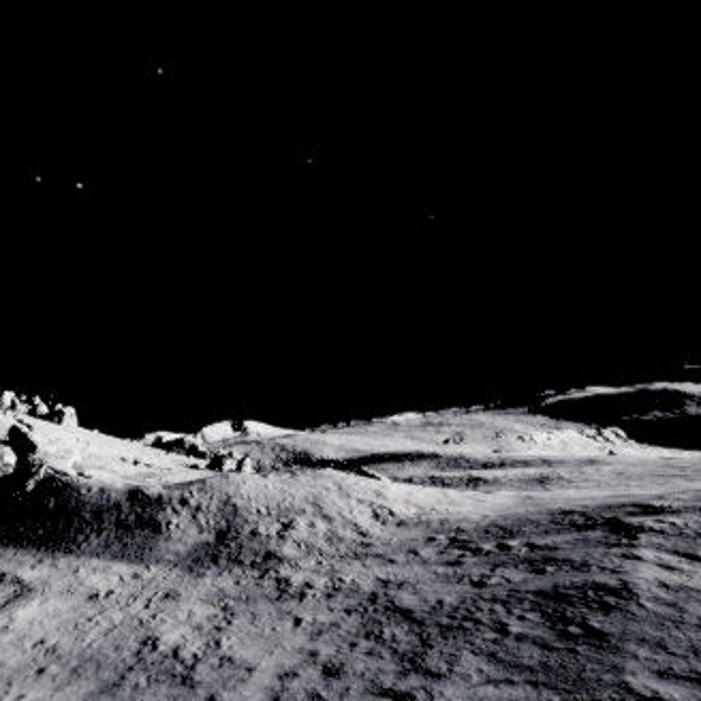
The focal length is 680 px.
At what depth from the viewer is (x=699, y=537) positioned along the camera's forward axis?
17.4 metres

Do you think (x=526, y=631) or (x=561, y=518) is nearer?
(x=526, y=631)

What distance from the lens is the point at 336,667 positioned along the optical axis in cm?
1256

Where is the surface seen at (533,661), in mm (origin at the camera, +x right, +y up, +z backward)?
(3165, -5508, -11563)

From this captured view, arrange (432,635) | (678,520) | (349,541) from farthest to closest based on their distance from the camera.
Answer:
(349,541), (678,520), (432,635)

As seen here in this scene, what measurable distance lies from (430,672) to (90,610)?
479 inches

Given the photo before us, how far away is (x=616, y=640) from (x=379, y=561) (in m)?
11.0

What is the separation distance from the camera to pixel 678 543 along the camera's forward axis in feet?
56.5

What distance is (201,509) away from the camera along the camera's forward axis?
96.8 feet

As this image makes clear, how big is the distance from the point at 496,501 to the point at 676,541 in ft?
52.2

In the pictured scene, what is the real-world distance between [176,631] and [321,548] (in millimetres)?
8670

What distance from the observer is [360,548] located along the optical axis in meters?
24.6

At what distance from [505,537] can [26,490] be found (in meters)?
23.7

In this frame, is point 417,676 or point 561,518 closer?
point 417,676

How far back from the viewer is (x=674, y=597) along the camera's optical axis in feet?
43.8

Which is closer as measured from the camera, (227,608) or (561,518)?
(227,608)

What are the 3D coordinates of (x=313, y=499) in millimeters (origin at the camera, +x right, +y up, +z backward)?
(-1832, -7310, -31766)

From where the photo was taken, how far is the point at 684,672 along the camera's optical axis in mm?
10324

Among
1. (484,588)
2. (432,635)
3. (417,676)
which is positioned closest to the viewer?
(417,676)

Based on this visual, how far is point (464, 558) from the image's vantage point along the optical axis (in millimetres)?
20142

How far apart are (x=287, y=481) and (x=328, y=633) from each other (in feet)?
70.3

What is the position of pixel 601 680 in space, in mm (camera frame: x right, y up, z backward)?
(3898, -5232, -10375)

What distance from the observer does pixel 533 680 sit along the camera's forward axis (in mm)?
10845
